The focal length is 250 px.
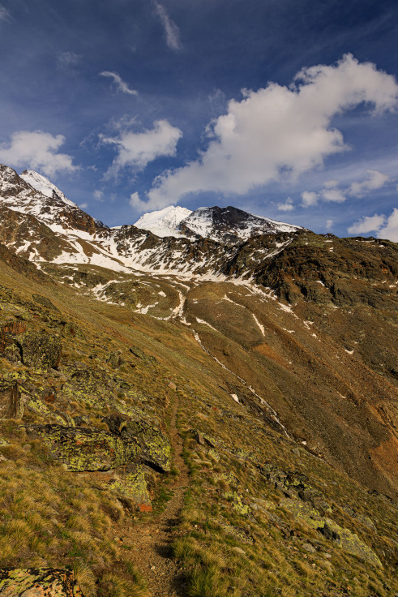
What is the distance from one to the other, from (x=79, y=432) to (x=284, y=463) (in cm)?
2060

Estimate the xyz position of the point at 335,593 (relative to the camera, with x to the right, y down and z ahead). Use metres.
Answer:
(5.65, 12.31, 10.39)

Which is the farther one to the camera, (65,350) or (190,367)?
(190,367)

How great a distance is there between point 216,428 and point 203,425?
6.02 feet

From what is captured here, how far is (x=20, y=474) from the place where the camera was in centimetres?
910

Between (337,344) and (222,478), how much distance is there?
74098 mm

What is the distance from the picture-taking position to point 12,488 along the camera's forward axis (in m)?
8.15

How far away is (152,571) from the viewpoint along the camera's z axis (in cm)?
776

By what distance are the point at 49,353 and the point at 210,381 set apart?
3236 cm

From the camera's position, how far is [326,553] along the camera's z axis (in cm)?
1383

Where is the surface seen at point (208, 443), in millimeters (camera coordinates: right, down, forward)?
(782, 11903, 20281)

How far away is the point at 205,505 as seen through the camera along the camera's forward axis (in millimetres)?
12773

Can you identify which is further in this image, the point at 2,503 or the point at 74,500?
the point at 74,500

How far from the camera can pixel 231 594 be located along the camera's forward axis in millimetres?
6772

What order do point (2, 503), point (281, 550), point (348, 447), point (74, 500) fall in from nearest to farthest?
point (2, 503)
point (74, 500)
point (281, 550)
point (348, 447)

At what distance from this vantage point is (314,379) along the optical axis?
60.4m

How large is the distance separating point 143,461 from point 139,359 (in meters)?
20.5

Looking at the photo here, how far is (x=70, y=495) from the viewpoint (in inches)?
376

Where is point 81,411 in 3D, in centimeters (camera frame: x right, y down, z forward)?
(-741, 725, 1571)

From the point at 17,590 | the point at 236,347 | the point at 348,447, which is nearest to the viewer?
the point at 17,590

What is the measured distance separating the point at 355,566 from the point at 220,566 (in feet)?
39.9

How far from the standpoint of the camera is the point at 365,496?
28.3 metres

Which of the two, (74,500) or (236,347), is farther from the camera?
(236,347)
